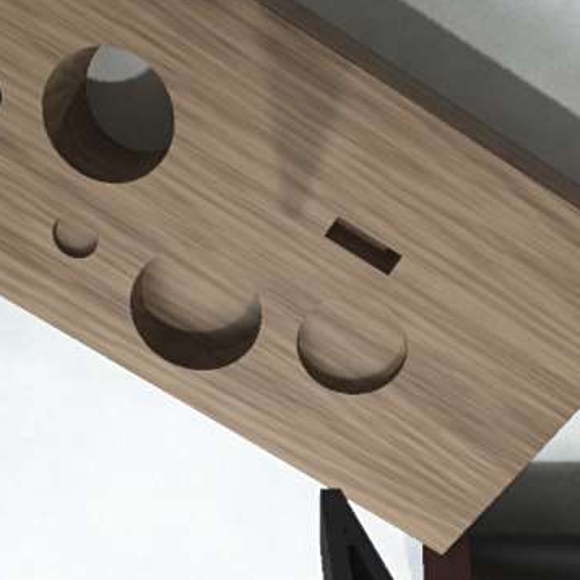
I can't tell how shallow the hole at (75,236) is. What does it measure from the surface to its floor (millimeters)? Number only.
3
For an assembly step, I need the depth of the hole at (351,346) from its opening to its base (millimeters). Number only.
5
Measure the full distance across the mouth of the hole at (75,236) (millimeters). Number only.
14
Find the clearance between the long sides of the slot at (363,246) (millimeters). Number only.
7
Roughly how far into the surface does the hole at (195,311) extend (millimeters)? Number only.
13
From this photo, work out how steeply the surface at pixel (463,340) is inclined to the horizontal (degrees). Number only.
0
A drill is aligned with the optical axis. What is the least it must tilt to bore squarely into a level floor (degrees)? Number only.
25
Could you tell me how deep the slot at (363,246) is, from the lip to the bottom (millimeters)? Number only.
8
